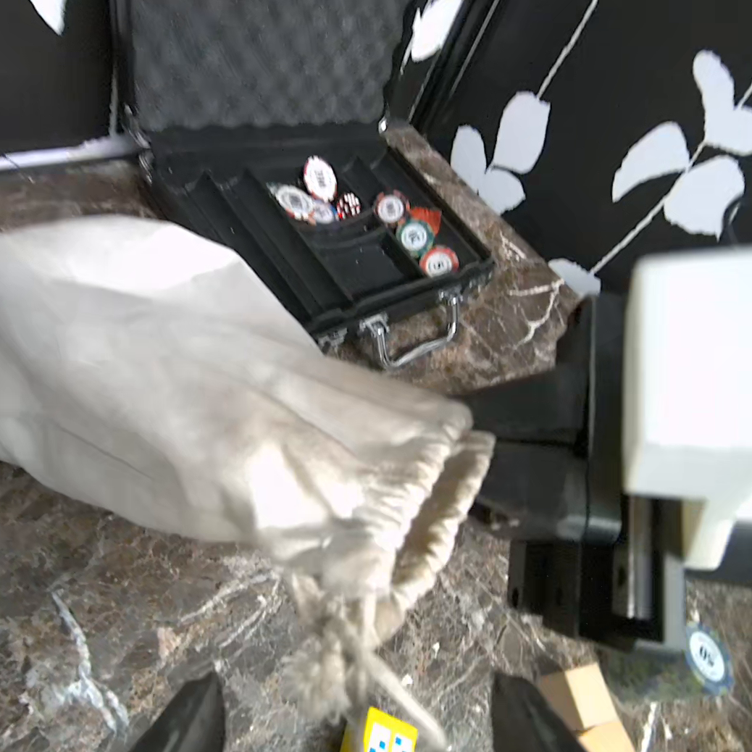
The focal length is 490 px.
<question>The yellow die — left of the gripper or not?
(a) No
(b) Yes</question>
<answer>(a) No</answer>
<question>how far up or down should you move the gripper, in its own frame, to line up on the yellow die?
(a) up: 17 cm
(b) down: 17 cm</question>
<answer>(b) down: 17 cm</answer>
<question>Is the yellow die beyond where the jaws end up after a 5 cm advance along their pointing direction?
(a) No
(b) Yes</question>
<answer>(b) Yes</answer>
